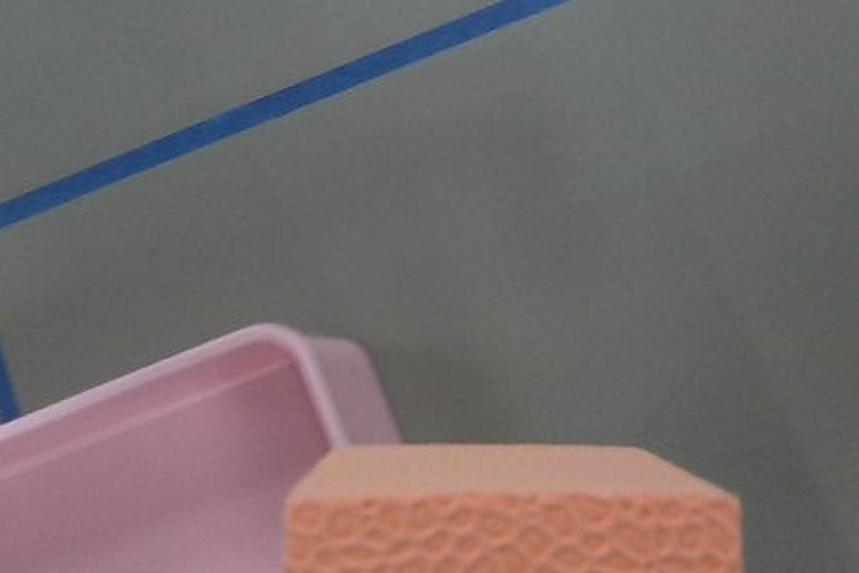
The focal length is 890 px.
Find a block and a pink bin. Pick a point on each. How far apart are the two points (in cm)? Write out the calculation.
Block: at (423, 548), depth ≈ 11.9 cm
Pink bin: at (106, 525), depth ≈ 34.7 cm
Offset in the image plane ≈ 14.9 cm
Depth offset = 34.7 - 11.9 = 22.8 cm
Straight-line distance = √(offset in the image plane² + depth offset²) = √(14.9² + 22.8²) = 27.2 cm
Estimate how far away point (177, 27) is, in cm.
36.7
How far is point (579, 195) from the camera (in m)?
0.339
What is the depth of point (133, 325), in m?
0.358
